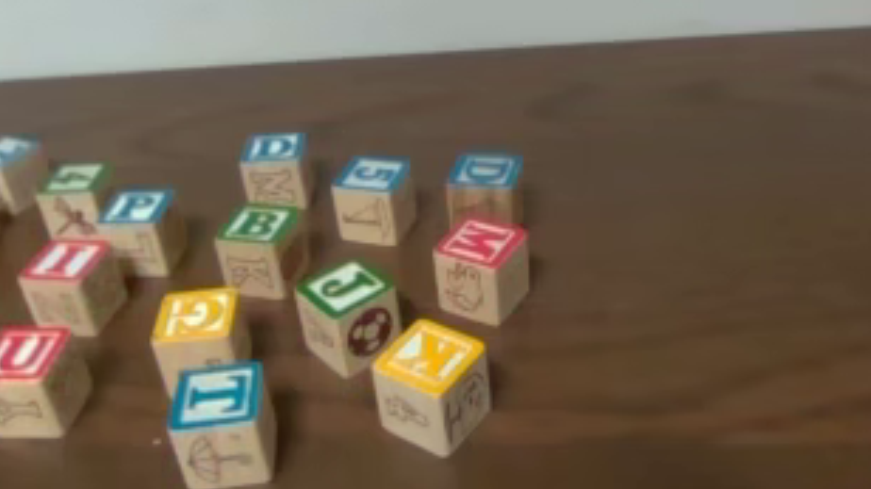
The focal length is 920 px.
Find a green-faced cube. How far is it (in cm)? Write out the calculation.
Pixel: (349, 301)
Opposite edges: (307, 338), (396, 294)
Size in pixels = √((396 - 307)² + (338 - 294)²) = 99 px
Actual size ≈ 4.0 cm
Depth = focal length × actual size / size in pixels = 920 × 4.0 / 99 = 37.2 cm
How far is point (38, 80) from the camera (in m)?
0.66
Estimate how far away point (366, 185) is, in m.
0.42
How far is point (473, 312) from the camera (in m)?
0.38
